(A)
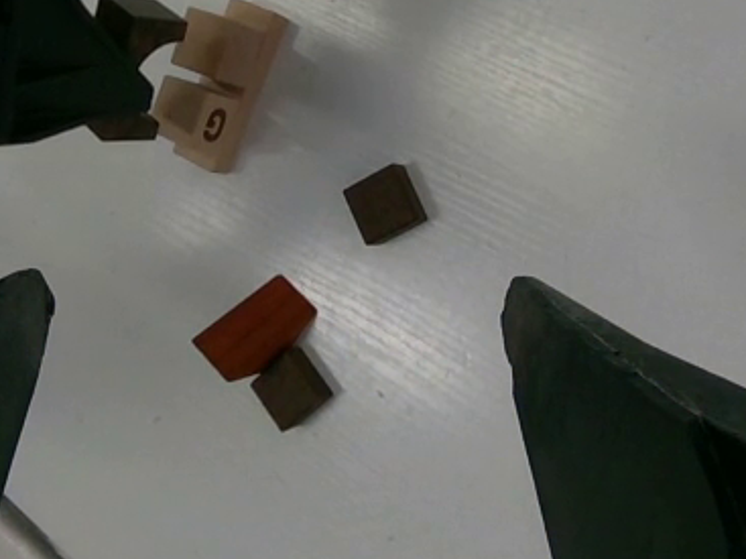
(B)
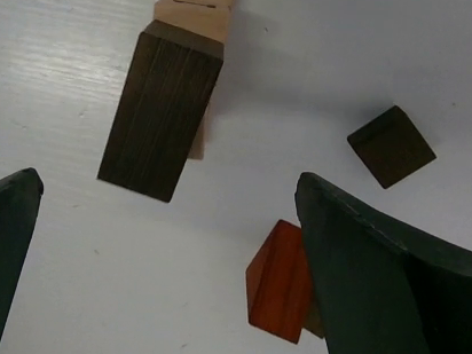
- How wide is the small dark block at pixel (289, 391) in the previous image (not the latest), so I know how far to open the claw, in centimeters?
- That'd be about 3.3 centimetres.
